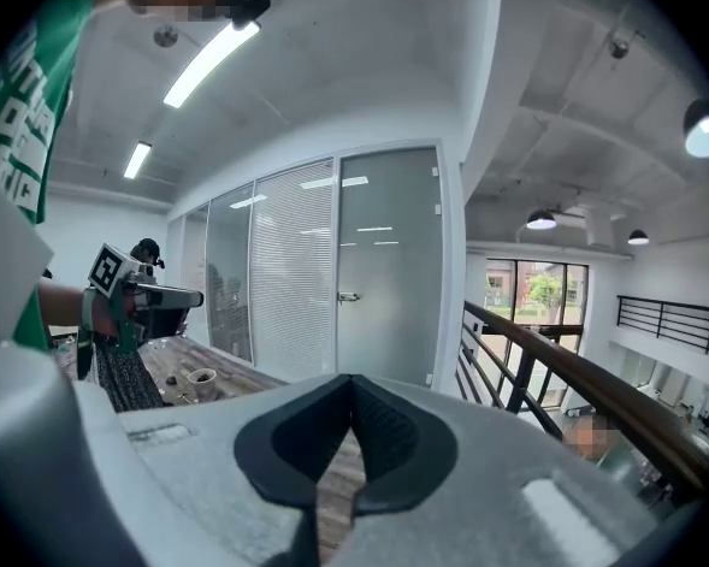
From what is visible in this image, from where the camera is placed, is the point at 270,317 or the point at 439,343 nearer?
the point at 439,343

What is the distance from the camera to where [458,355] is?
4.024 feet

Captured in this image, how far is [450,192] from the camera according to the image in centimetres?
119.0

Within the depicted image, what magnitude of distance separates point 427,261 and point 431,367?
0.855 metres

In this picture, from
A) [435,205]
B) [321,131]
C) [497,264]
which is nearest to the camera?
[435,205]

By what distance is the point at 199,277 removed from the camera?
7.646 ft

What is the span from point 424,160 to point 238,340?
280.9 cm

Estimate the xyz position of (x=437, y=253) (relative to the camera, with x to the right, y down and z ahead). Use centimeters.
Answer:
(62.8, -22.7, 129.5)

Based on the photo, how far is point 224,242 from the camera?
2062 millimetres

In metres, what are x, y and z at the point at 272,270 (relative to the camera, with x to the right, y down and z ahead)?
(-0.855, -0.138, 1.795)

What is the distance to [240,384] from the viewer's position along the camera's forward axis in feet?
5.252

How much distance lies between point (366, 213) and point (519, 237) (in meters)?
3.950

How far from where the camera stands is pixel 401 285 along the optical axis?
140.3 centimetres

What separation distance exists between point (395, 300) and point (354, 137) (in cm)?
152.2

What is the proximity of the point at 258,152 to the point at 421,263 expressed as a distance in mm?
2331

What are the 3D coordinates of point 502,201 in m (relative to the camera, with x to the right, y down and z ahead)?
(3.326, -1.833, 3.211)

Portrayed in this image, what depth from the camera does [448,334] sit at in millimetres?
1241

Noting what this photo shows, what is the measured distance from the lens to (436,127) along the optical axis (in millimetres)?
1176

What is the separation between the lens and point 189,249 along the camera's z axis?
244.0cm

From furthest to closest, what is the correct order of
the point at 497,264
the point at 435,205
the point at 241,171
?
1. the point at 497,264
2. the point at 241,171
3. the point at 435,205

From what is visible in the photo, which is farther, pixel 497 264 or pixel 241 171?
pixel 497 264

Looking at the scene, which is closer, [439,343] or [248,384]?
[439,343]

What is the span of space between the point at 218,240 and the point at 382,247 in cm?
222.2
